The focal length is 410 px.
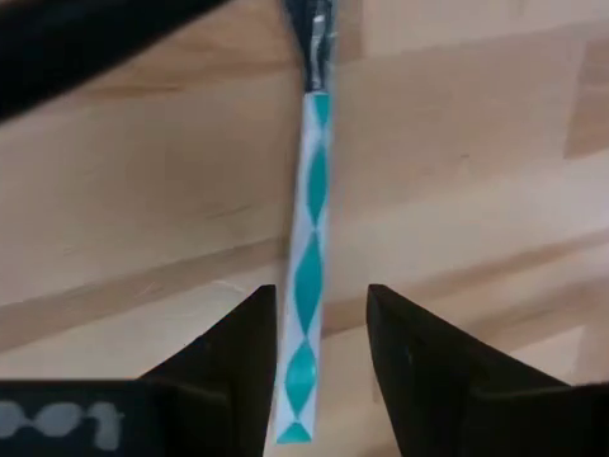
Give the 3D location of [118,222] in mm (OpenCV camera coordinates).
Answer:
(-51, -2, 112)

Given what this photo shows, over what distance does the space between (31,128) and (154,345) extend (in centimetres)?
7.5

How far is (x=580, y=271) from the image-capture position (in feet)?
0.611

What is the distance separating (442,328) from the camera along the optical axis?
80mm

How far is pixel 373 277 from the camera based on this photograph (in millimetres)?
149

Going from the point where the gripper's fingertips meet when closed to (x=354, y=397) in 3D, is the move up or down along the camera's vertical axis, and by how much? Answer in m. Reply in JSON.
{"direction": "down", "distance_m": 0.053}

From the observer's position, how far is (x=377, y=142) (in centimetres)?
12.5

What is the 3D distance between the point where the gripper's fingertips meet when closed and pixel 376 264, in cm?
4.2

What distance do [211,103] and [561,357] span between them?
8.51 inches

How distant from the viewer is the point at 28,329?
0.387 feet

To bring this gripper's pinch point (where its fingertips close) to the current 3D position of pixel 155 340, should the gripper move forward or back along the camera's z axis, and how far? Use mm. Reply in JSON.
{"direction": "forward", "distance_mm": 23}

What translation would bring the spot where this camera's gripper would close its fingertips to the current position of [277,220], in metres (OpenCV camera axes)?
(-0.015, -0.023, 0.016)

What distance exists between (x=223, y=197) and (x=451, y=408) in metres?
0.079

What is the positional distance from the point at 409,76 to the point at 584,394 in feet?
0.321

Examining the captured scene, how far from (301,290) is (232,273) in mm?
23

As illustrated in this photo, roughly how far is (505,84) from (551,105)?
0.87 inches

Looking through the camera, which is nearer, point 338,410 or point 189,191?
point 189,191

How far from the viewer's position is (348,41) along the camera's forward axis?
0.108 metres

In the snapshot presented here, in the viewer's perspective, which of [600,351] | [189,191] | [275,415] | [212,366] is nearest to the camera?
[212,366]

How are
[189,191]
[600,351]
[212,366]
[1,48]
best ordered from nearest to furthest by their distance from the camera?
[212,366] → [1,48] → [189,191] → [600,351]

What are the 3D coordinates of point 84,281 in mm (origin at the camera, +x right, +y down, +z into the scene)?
(-64, 15, 116)

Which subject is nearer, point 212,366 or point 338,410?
point 212,366

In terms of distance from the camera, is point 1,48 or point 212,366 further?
point 1,48

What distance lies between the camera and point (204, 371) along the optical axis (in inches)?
2.41

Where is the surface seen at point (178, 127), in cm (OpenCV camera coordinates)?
(-3.3, -2.6, 10.5)

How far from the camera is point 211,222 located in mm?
120

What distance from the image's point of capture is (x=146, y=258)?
0.390 ft
